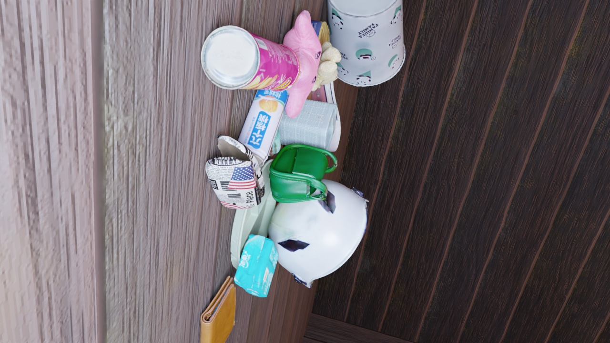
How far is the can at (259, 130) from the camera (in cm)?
69.9
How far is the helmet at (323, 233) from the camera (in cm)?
90.6
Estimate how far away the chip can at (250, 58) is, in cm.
58.0
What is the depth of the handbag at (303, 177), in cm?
84.7
